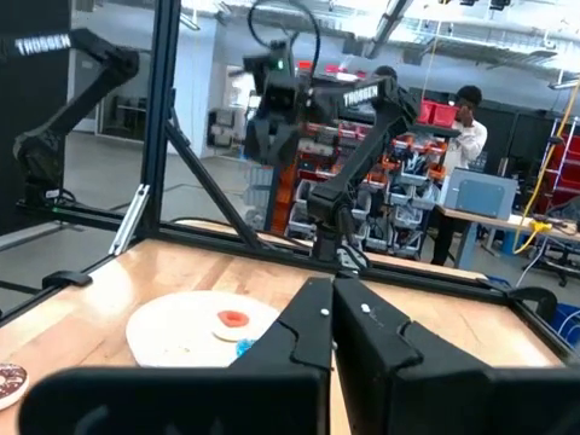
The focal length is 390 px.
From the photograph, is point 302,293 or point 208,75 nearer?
point 302,293

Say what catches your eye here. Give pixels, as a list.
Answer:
- table [435, 324]

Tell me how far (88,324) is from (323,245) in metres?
0.437

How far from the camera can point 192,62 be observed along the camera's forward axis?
4653 mm

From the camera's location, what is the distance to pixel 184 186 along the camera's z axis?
11.938 ft

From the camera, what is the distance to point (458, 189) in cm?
214.3

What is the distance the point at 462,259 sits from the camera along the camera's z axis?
2.385 m

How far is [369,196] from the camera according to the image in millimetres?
2206

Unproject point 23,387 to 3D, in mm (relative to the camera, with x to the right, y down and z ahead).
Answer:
(-231, 147, 338)

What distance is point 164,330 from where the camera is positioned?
457 mm

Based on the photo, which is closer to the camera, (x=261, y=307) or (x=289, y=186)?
(x=261, y=307)

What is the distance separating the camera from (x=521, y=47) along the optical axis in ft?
14.038

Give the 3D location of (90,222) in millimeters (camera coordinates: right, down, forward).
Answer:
(-404, 11, 791)

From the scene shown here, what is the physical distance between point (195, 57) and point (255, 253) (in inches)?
176.11

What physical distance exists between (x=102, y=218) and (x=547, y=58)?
5046 millimetres

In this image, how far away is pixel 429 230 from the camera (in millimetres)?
2448

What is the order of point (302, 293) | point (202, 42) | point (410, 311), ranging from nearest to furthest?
1. point (302, 293)
2. point (410, 311)
3. point (202, 42)

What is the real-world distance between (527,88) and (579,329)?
3160mm
